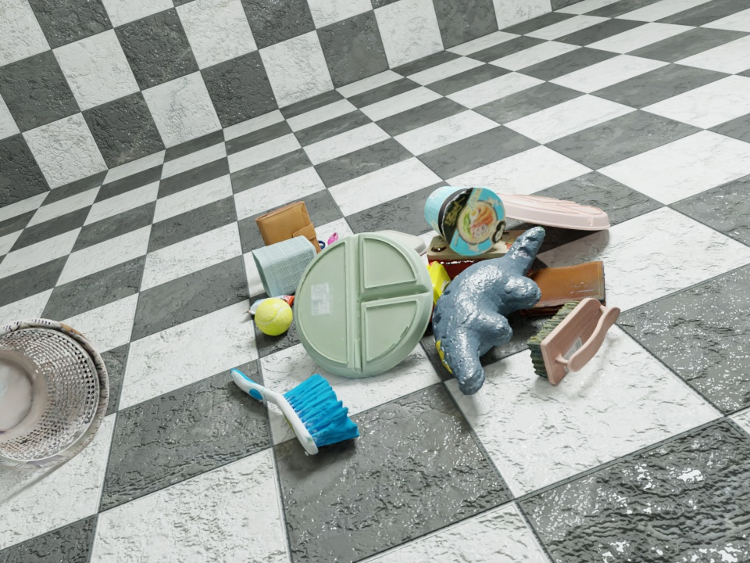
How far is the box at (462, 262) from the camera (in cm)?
120.1
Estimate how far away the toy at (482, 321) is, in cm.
103.4
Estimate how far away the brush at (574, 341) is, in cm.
94.1
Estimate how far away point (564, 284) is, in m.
1.062
